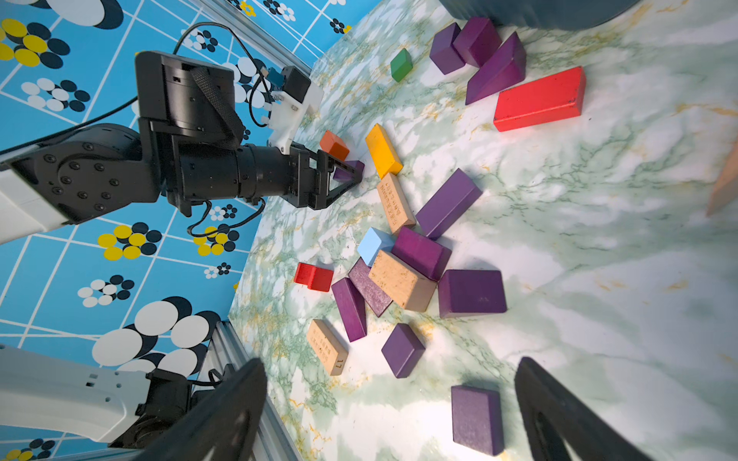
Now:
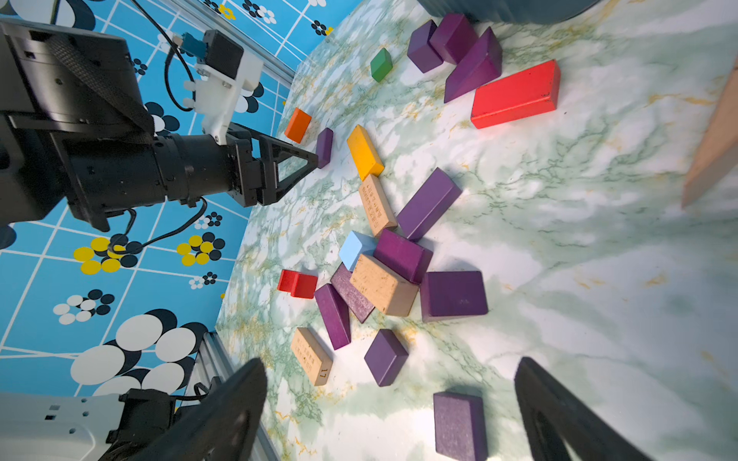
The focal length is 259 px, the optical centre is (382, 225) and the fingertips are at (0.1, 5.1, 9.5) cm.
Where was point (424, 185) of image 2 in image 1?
[444, 185]
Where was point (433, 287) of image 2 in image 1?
[452, 284]
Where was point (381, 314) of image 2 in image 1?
[399, 308]
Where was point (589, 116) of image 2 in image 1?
[614, 123]
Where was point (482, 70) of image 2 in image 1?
[506, 74]
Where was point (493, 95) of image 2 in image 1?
[517, 100]
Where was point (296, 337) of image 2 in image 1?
[312, 328]
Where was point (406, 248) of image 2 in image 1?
[425, 246]
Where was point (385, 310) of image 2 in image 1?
[405, 304]
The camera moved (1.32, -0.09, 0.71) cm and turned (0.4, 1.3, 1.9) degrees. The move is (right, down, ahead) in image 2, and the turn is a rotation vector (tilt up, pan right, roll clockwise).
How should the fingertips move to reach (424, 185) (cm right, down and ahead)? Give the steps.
In image 1: (444, 185)
Lens distortion: small, but non-square pixels can throw off triangulation
Depth by eye ≈ 23.3 cm
Right of the camera ≈ 3.7 cm
Down from the camera ≈ -3.4 cm
Offset = (right, down, depth) - fingertips = (3.7, -3.4, 23.3) - (0.1, 5.1, 9.5) = (3.6, -8.5, 13.8) cm
Is that point where the fingertips would close? no
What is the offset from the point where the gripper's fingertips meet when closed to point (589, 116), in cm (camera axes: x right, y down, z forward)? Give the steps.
In image 1: (614, 123)
Lens distortion: small
With the camera's turn undone = (614, 123) rotated by (-0.4, -1.3, -1.9) degrees = (600, 120)
Parallax in x = 600 - 589 = 11 px
Pixels from centre = 600 - 382 = 218 px
Depth = (focal length · move right - pixels from centre · move ahead) / parallax = (259 · 1.32 - 218 · 0.71) / 11 = (341.88 - 154.78) / 11 = 187.1 / 11 = 17.0 cm
Right of the camera ≈ 13.6 cm
Down from the camera ≈ -6.7 cm
Offset = (right, down, depth) - fingertips = (13.6, -6.7, 17.0) - (0.1, 5.1, 9.5) = (13.5, -11.8, 7.5) cm
Is that point where the fingertips would close? no
